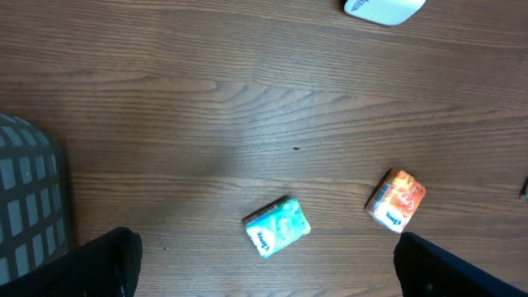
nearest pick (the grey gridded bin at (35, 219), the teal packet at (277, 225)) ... grey gridded bin
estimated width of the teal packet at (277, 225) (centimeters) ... 7.3
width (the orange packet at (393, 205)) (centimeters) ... 5.7
